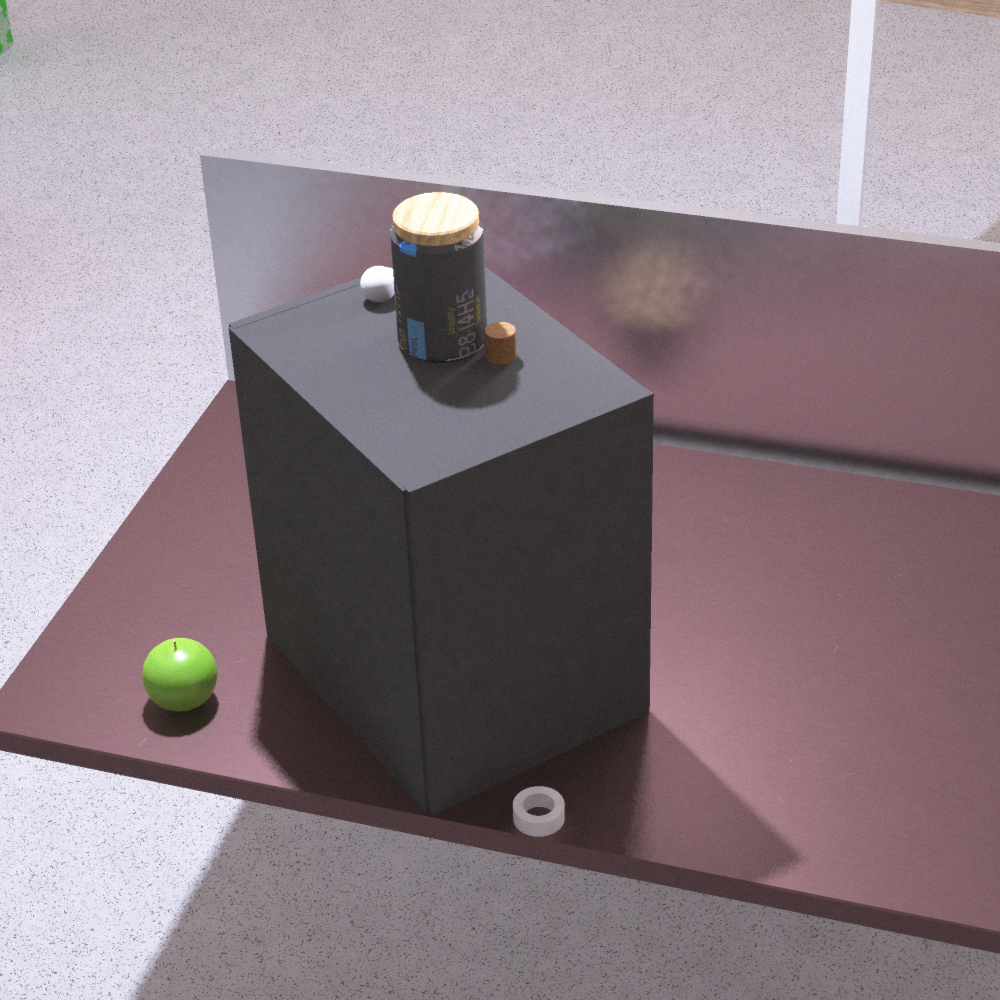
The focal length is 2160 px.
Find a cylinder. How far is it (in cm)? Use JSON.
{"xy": [500, 343], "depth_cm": 208.2}
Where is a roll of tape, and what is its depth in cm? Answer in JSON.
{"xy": [538, 800], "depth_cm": 217.5}
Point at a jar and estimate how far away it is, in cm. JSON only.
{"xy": [439, 277], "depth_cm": 204.0}
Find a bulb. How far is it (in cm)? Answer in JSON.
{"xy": [378, 284], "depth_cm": 217.4}
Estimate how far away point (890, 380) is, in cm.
255.8
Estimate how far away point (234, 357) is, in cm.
218.4
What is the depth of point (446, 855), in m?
3.16
